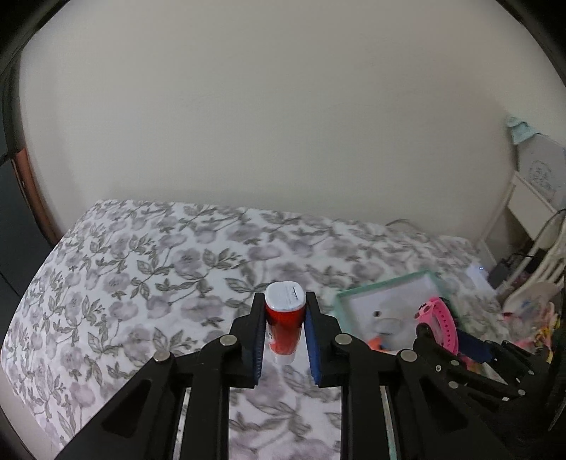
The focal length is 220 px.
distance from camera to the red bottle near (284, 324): 108 mm
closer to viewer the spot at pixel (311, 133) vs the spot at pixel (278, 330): the spot at pixel (278, 330)
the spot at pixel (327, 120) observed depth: 406 mm
